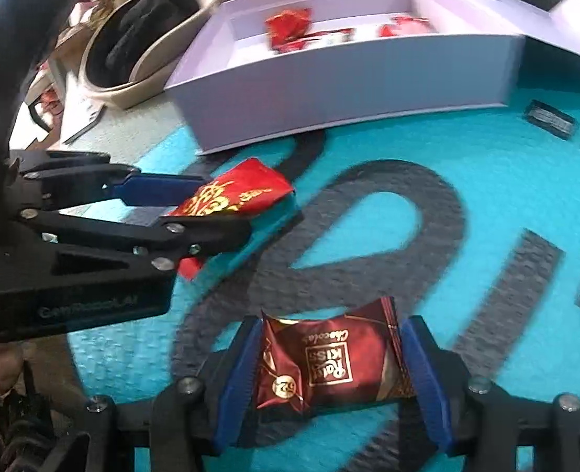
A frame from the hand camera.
[request] Which sits further from the lens, the point seen at (152, 32) or the dark red chocolate packet seen at (335, 365)?
[reply] the point seen at (152, 32)
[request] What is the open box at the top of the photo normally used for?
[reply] Holding or storing small items
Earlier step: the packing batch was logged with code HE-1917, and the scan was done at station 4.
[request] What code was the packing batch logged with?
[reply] The packing batch was logged with code HE-1917.
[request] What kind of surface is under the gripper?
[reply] A teal surface with thick dark markings
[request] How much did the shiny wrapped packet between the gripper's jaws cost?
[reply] I can't tell its price from the photo.
